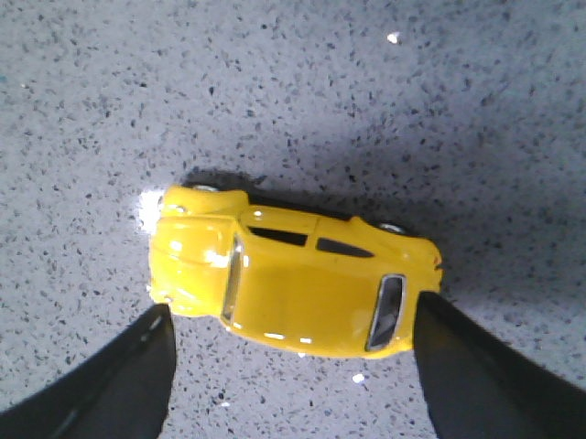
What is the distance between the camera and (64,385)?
0.077 meters

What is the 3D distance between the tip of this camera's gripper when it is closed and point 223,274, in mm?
34

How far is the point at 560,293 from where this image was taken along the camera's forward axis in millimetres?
158

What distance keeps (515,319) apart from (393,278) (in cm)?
5.8

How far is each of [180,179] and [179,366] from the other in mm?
77

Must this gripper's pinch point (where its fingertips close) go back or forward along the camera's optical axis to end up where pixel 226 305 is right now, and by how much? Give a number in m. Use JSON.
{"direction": "forward", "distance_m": 0.022}

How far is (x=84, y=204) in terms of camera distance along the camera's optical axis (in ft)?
0.581

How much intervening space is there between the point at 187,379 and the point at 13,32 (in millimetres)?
150

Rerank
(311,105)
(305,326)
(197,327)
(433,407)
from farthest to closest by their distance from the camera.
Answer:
1. (197,327)
2. (311,105)
3. (305,326)
4. (433,407)

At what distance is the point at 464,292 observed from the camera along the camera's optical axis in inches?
6.40

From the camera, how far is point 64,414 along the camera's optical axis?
0.225 ft

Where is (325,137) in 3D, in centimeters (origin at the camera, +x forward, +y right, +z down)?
(15.9, 1.0, -2.6)

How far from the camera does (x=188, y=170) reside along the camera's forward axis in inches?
6.64

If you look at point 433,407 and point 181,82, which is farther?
point 181,82

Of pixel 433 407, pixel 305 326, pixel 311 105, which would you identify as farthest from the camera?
pixel 311 105

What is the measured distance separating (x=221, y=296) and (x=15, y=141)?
0.108 metres

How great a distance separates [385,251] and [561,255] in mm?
66

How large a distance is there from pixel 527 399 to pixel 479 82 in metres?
0.110

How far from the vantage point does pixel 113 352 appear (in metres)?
0.088

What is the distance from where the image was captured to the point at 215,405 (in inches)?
7.30

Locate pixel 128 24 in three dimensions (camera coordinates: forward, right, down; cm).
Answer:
(16.2, -6.0, -6.7)

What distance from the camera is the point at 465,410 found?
8.9cm

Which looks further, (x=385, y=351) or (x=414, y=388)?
(x=414, y=388)

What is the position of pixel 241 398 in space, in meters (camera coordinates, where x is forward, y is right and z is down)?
(0.183, -0.022, 0.077)

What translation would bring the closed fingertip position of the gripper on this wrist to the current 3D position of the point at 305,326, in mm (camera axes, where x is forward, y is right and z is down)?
(16, 2, 3)

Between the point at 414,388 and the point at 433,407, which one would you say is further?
the point at 414,388

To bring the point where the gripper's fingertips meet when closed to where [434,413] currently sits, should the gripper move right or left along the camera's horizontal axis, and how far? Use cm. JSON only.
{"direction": "right", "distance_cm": 3.1}
